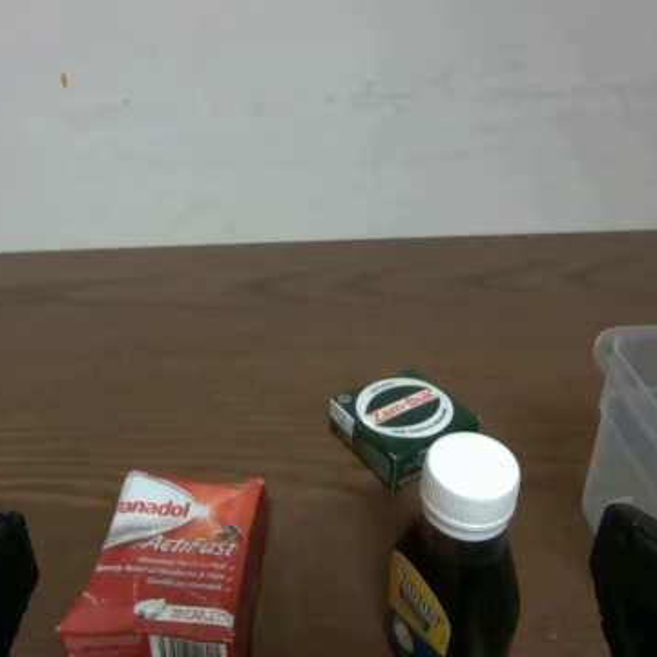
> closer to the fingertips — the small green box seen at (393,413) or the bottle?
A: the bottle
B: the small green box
A
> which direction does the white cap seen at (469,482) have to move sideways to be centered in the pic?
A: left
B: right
A
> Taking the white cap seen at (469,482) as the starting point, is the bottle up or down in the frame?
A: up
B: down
B
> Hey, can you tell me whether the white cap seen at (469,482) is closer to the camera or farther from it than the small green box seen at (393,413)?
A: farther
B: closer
B
